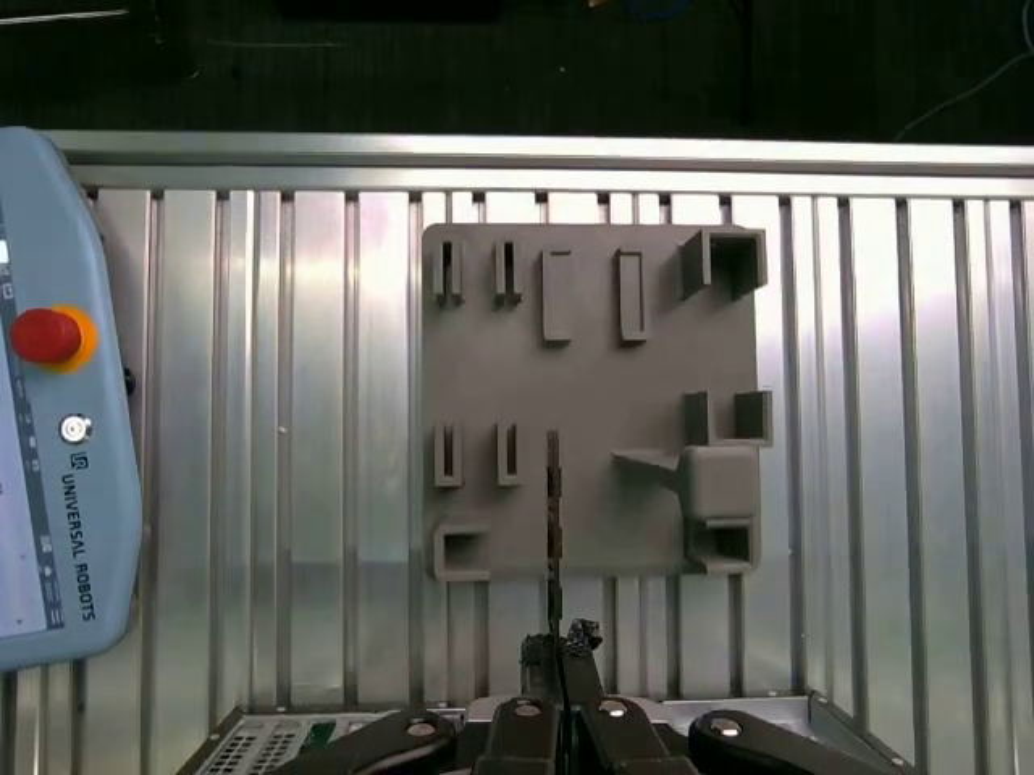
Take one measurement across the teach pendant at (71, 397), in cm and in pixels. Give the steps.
Real size: about 26.5 cm
Endpoints: (71, 178), (71, 661)
Size in pixels = 661 - 178 = 483 px
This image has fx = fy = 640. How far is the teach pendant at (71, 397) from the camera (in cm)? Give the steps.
Distance = focal length * real size / size in pixels = 640 * 26.5 / 483 = 35.1 cm
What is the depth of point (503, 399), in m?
0.389
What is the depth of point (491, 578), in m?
0.384
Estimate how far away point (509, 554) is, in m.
0.386
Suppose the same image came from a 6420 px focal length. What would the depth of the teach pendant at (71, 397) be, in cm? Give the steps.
Distance = focal length * real size / size in pixels = 6420 * 26.5 / 483 = 352.2 cm
